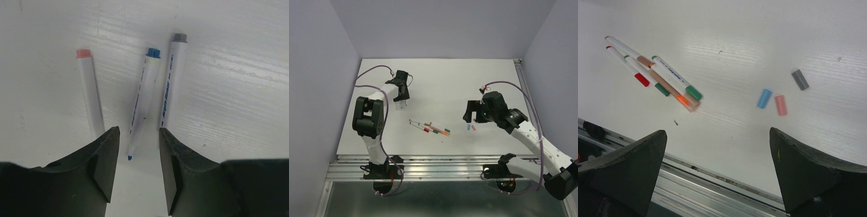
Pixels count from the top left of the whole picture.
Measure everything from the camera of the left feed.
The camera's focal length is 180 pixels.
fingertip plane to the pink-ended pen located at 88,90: 3 cm
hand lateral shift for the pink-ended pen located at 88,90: left 5 cm
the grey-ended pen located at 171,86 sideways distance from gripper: right 3 cm
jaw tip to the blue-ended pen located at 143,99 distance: 3 cm
